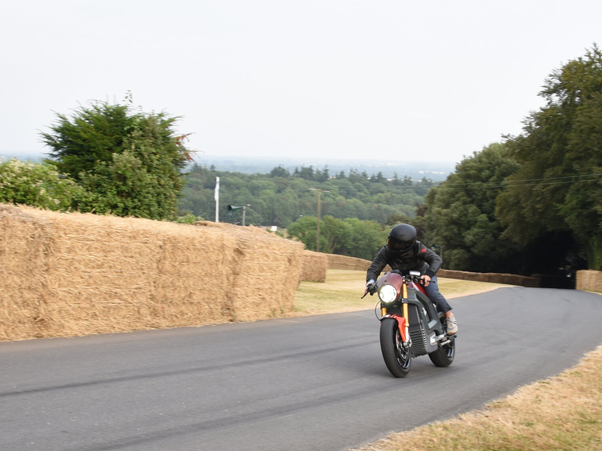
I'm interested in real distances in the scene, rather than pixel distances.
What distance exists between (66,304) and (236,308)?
3.91 metres

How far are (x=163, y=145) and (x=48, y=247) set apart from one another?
29.8 ft

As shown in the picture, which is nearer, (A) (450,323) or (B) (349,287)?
(A) (450,323)

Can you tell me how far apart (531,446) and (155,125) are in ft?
49.0

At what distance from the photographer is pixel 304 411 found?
656 centimetres

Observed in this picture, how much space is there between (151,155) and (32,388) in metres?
12.6

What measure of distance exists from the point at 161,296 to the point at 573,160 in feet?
154

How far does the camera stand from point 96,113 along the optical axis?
18748 millimetres

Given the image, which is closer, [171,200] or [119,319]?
[119,319]

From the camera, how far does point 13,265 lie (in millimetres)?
10030

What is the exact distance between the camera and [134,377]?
7570mm

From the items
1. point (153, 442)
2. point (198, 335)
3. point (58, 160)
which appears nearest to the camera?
point (153, 442)

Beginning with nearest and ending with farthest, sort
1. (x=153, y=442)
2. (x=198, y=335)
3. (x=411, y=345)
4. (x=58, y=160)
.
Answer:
(x=153, y=442) → (x=411, y=345) → (x=198, y=335) → (x=58, y=160)

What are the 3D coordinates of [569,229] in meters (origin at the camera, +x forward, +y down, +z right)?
(62.99, 0.32, 22.48)

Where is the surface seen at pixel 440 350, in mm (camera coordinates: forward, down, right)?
(9481, 1583, 1758)

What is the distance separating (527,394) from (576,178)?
4848 centimetres

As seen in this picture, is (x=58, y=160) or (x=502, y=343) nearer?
(x=502, y=343)

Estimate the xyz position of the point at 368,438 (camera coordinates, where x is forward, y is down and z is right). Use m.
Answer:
(5.73, 1.62, 0.52)

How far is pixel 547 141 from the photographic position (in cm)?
5733

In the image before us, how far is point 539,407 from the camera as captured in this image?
23.3 ft

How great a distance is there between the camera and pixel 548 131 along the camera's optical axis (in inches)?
2211

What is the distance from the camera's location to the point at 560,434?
6.19 meters

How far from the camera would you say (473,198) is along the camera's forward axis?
77.1 metres
